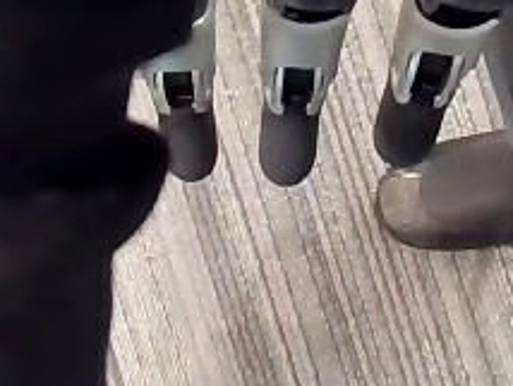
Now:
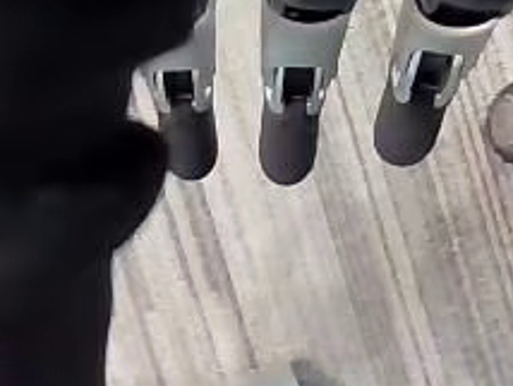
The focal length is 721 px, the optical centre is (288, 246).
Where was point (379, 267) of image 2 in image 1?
[273, 350]
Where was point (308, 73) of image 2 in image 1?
on the gripper
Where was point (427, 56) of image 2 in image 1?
on the gripper
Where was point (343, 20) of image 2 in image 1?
on the gripper
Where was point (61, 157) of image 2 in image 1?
on the gripper
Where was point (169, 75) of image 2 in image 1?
on the gripper
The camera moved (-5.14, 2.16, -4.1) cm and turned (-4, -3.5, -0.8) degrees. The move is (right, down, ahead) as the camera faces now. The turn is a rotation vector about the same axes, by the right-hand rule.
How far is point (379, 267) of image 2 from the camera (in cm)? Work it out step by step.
Same point in image 1: (273, 350)
Lens distortion: small
Corrected for the turn = (273, 350) rotated by (4, 3.5, 0.8) degrees = (316, 299)
Disparity in x = 316 − 379 = -63 px
Pixels from centre = 316 − 288 = 28 px
Depth = (focal length × move right − pixels from centre × move ahead) / disparity = (721 × (-5.14) − 28 × (-4.1)) / (-63) = (-3705.94 − (-114.8)) / (-63) = -3591.14 / (-63) = 57.0 cm
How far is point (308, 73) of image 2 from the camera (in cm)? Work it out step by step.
Same point in image 1: it moves with the camera, so can't triangulate
Depth ≈ 15.8 cm
